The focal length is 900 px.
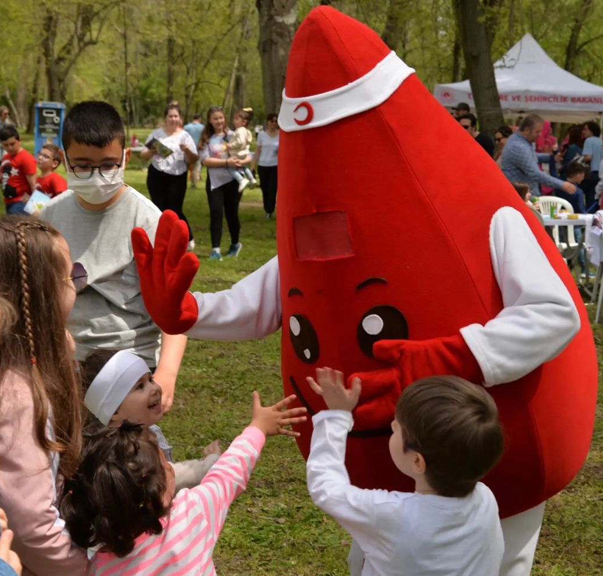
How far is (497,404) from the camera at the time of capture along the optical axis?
93.6 inches

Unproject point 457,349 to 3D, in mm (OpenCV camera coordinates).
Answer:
(391, 155, 2258)

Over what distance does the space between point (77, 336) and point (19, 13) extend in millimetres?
23450

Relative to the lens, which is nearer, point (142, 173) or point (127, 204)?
point (127, 204)

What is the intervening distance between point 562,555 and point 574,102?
47.1ft

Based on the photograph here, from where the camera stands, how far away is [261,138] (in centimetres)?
1344

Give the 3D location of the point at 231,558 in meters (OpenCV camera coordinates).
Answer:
(-0.30, 1.15, 3.83)

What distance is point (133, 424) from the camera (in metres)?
2.21

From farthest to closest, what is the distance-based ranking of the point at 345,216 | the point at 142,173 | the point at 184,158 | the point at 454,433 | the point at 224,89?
the point at 224,89
the point at 142,173
the point at 184,158
the point at 345,216
the point at 454,433

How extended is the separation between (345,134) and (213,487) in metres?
0.98

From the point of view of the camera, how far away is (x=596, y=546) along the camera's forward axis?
4.00 meters

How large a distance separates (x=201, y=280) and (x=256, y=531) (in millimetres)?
5176

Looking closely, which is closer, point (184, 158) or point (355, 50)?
point (355, 50)

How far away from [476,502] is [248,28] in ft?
90.3

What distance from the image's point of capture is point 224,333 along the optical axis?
2.76 metres

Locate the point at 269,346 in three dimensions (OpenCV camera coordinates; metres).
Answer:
(-0.26, 0.46, 7.11)

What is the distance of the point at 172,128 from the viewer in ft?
33.2

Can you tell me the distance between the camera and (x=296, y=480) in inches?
181

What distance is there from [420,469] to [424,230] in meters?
0.64

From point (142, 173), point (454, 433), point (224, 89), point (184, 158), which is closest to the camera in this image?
point (454, 433)

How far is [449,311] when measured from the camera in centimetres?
235

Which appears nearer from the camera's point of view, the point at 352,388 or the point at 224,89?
the point at 352,388

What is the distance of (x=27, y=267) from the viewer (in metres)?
2.22
